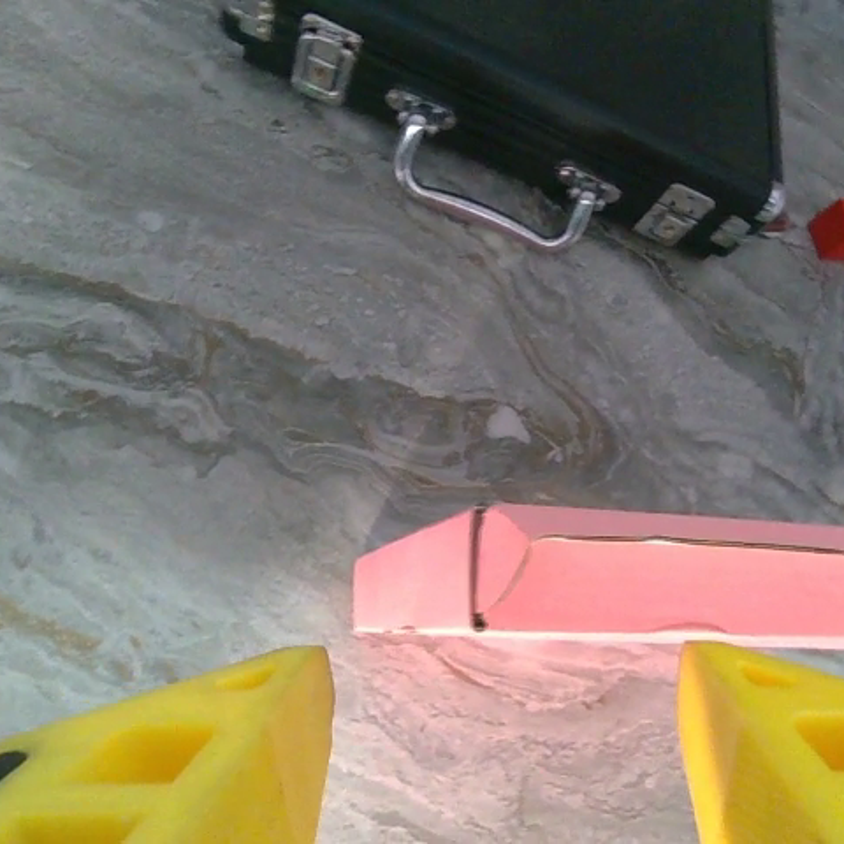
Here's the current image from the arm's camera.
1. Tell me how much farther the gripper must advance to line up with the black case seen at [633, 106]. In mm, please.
313 millimeters
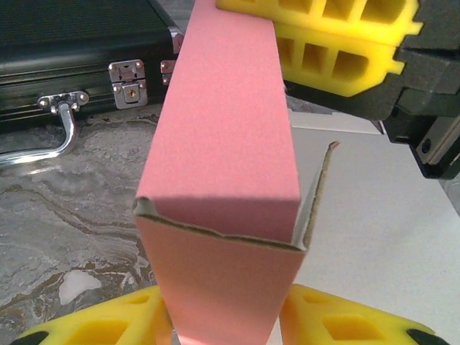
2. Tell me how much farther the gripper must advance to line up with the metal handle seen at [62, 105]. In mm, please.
156 millimeters
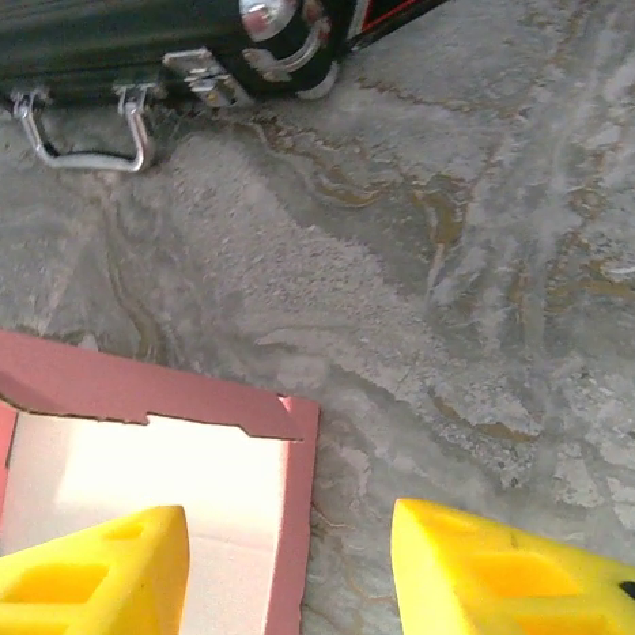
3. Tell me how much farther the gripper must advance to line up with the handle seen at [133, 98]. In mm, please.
224 millimeters
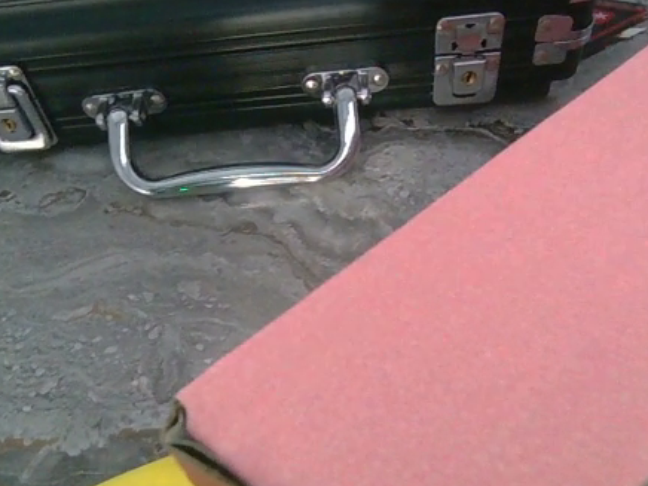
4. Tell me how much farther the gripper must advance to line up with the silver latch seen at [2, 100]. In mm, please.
172 millimeters
